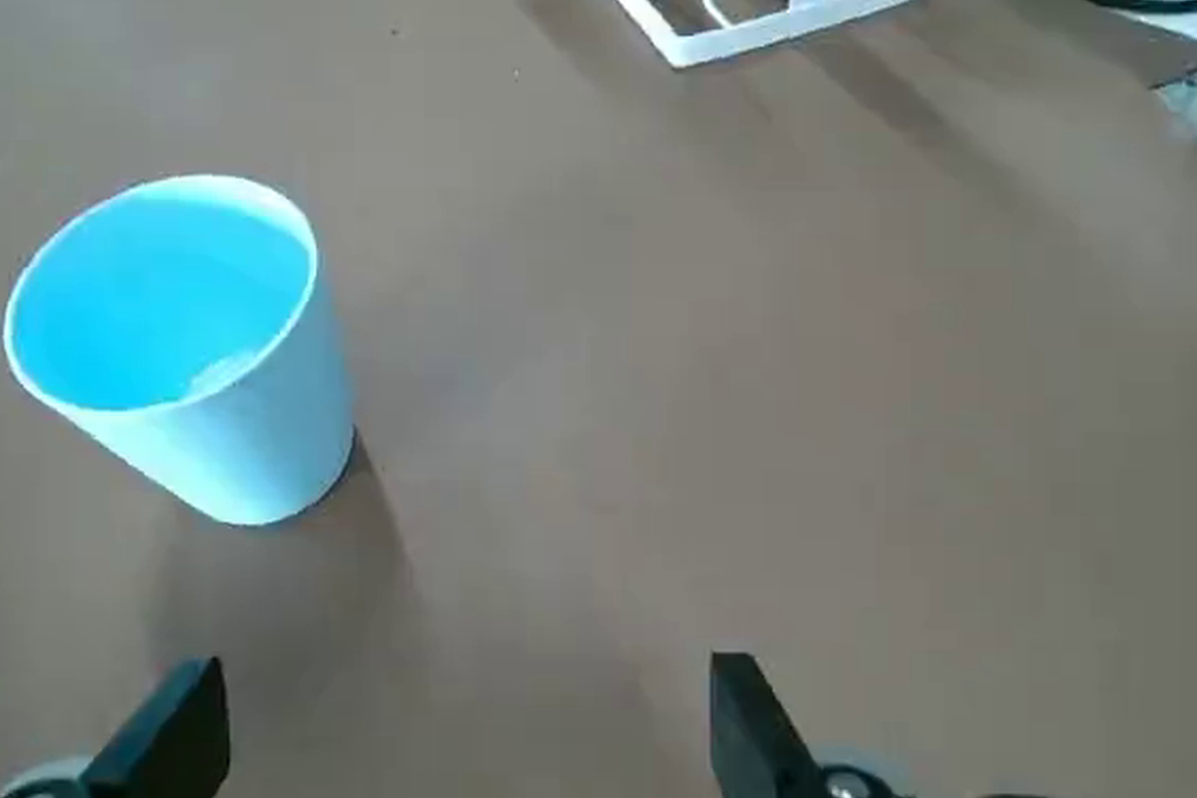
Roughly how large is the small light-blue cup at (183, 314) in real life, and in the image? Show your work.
Real size ≈ 9.6 cm
Edge pixels: (61, 227), (352, 433)
Size in the image = sqrt((352 - 61)^2 + (433 - 227)^2) = 357 px
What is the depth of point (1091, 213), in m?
0.30
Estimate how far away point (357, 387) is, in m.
0.28
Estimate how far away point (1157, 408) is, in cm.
25.5
